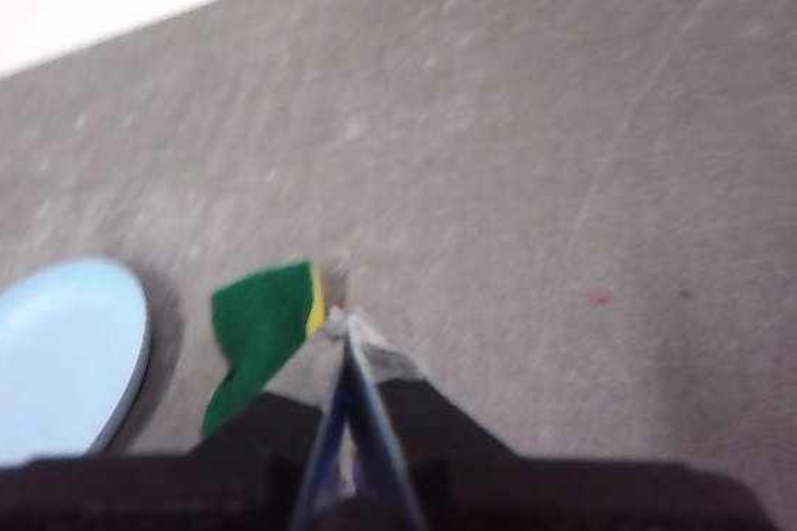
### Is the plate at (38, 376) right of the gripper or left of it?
Left.

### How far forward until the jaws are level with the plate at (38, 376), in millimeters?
278 millimeters.

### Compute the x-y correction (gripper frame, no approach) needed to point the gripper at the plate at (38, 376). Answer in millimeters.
217 millimeters left, 205 millimeters down.

